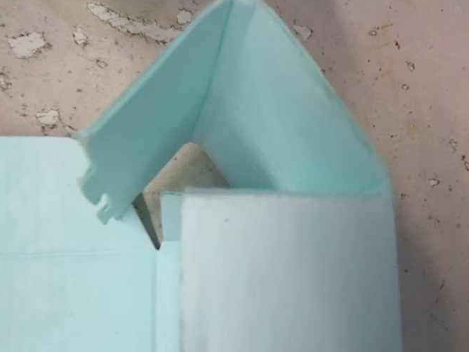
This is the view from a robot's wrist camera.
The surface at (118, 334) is 0.0 centimetres above the table.
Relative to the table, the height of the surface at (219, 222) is 10.7 centimetres.
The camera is 18.6 centimetres above the table.
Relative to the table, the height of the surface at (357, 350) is 10.8 centimetres.
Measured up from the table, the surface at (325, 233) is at 10.8 centimetres.
